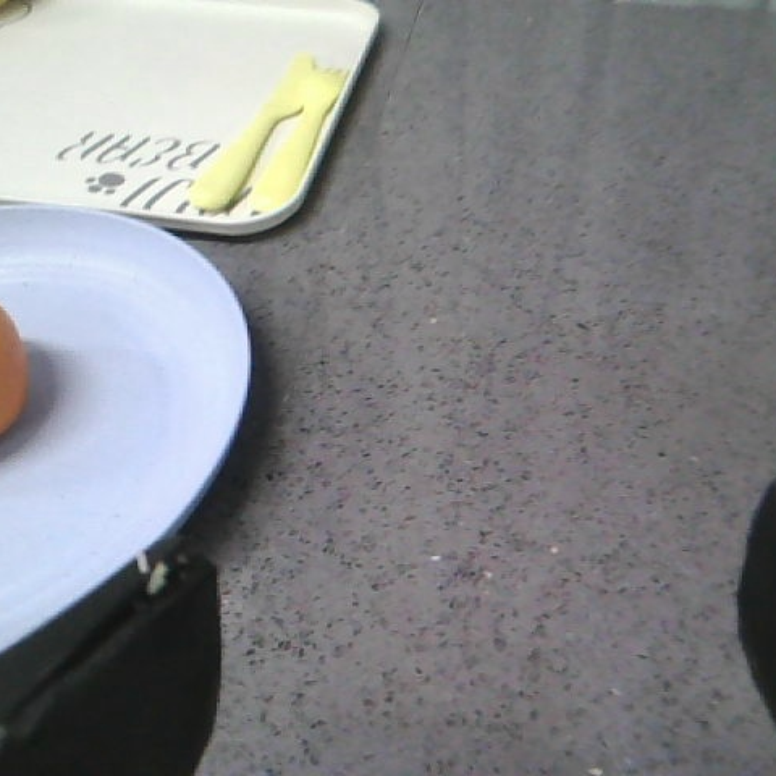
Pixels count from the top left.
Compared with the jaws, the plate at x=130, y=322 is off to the left.
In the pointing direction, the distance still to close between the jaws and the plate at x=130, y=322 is 23.4 centimeters.
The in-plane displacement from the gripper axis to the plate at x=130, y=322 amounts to 14.7 centimeters to the left and 3.2 centimeters down.
